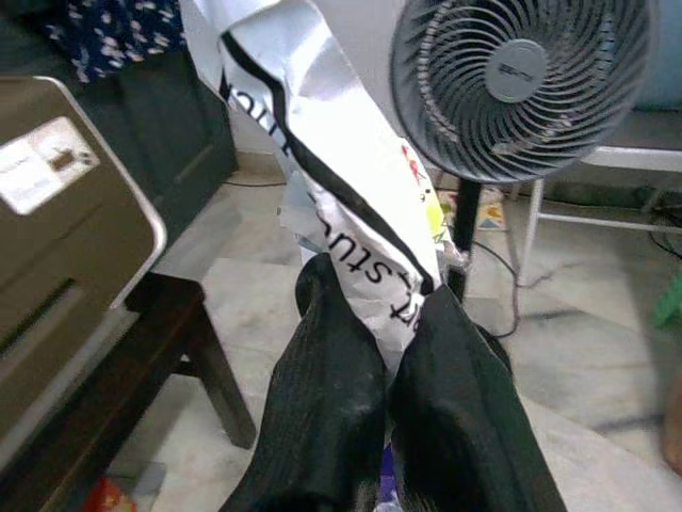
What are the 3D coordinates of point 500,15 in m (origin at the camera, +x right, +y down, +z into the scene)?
(0.155, -0.231, 0.420)

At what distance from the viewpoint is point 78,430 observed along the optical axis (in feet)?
1.427

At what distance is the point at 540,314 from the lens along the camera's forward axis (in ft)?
3.351

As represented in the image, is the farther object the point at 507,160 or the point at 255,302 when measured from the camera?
the point at 255,302

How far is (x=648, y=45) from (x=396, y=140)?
18.82 inches

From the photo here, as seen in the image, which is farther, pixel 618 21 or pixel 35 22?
pixel 35 22

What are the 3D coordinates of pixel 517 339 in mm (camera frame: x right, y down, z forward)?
(395, 193, 972)

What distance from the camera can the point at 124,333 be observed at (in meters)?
0.526

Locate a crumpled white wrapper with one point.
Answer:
(330, 160)

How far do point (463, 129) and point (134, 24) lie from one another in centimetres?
85.7

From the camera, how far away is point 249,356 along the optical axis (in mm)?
985

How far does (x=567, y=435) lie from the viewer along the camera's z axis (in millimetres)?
820

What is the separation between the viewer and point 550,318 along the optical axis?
3.320 ft

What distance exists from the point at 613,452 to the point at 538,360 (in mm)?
206

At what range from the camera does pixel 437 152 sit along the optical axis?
0.501 metres

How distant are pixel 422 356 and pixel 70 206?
0.424 meters

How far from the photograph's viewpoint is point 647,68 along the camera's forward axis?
41.6 centimetres

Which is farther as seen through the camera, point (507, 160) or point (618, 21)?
point (507, 160)
